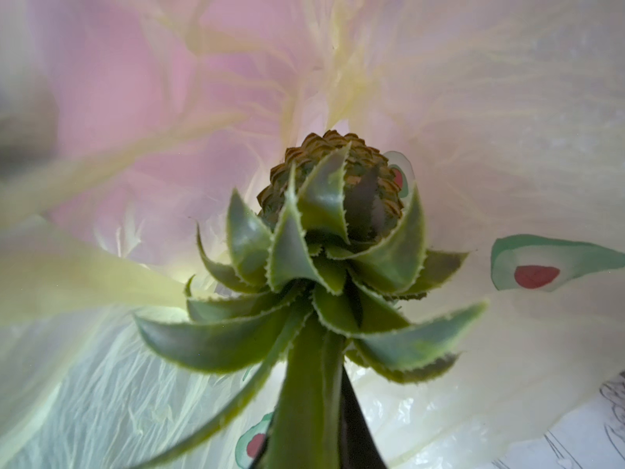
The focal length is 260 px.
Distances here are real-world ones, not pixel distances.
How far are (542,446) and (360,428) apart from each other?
16.8 cm

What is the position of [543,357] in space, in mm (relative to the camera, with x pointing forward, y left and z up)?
(161, -142, -70)

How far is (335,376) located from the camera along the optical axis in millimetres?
63

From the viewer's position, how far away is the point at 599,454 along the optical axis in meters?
0.134

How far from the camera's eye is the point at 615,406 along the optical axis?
13.6cm

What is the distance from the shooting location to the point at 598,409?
0.457 ft

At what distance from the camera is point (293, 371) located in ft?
0.205

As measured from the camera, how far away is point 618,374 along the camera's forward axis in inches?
5.44

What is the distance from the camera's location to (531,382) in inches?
6.33

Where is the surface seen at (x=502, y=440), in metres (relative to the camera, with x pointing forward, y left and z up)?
(0.161, -0.116, -0.117)

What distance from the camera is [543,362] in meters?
0.160

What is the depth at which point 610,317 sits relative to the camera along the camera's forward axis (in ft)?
0.481

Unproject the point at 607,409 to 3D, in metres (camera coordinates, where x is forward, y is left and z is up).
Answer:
(0.137, -0.154, -0.085)
